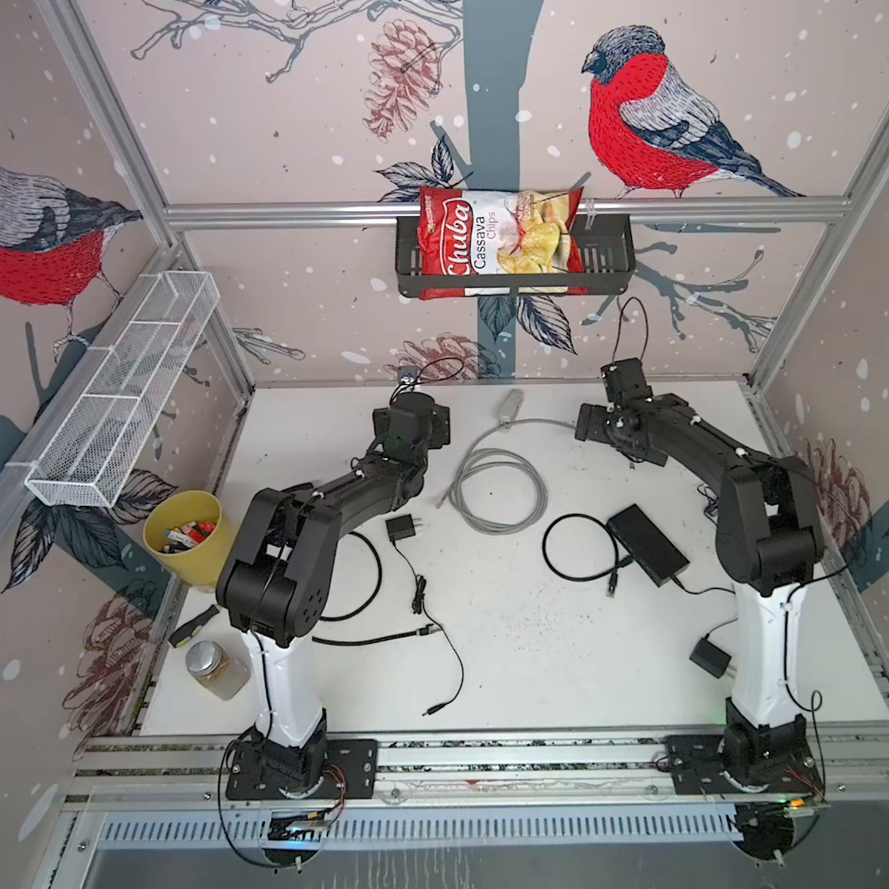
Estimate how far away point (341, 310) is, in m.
1.129
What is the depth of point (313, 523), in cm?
52.6
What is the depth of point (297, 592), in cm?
51.0
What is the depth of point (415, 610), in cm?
88.4
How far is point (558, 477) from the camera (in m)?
1.050
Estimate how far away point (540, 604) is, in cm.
90.1
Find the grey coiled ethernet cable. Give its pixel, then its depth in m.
(470, 459), 1.083 m
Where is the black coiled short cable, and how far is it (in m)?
(612, 575), 0.930 m
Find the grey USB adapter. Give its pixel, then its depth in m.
(510, 407), 1.149 m
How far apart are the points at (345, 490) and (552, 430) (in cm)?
61.9
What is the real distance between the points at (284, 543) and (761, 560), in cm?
50.6
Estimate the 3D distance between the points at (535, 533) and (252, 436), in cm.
63.5
